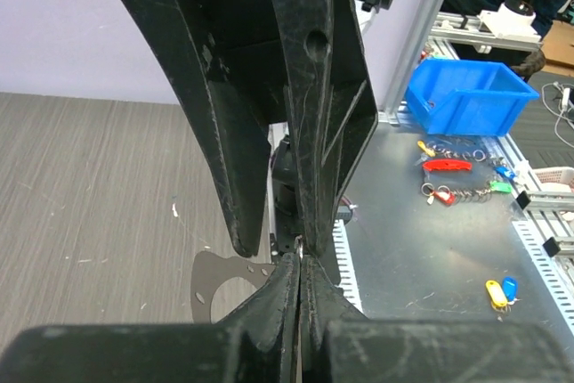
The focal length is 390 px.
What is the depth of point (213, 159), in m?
0.158
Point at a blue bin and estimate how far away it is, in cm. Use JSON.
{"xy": [468, 95], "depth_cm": 79.0}
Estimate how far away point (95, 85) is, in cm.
77.2
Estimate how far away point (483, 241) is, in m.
0.688
